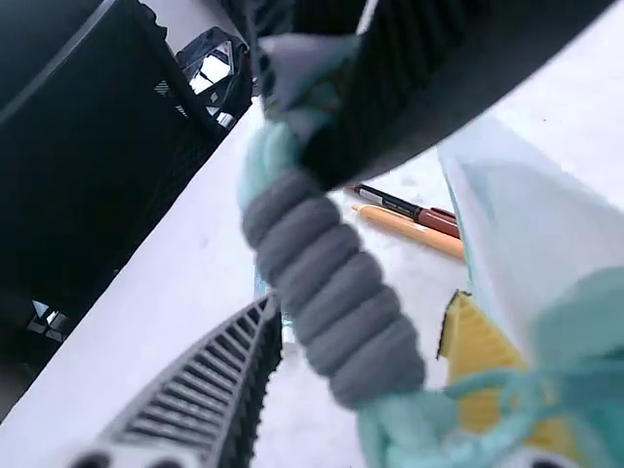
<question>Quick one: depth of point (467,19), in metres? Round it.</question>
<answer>0.05 m</answer>
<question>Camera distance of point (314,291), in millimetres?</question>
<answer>87 mm</answer>
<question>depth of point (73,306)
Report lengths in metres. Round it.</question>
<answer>0.64 m</answer>
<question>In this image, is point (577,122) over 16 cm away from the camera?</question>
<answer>yes</answer>
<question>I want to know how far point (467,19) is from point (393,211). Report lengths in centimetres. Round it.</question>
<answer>30 cm</answer>
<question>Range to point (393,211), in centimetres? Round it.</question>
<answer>35 cm</answer>
